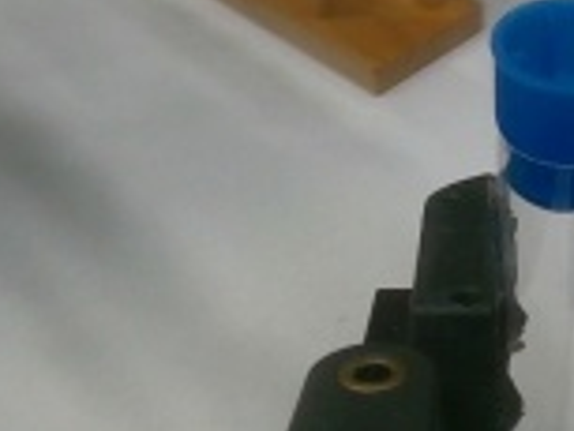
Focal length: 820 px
Measure how far point (339, 58) and point (328, 226) are from each other. Use cm. 8.7 centimetres.
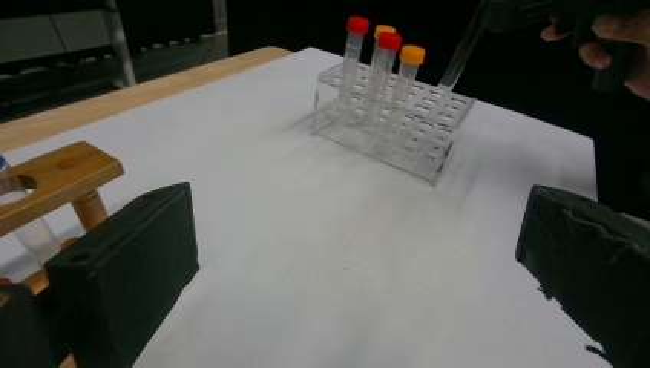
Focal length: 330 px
Measure how far point (82, 177) and point (295, 71) are from each other. Use cm. 43.1 centimetres.
